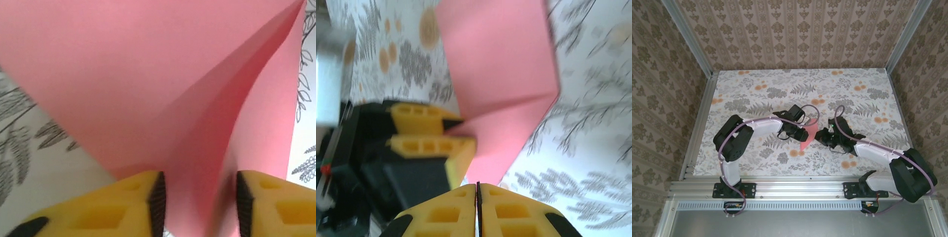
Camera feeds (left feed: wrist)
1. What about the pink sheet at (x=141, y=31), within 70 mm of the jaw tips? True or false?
True.
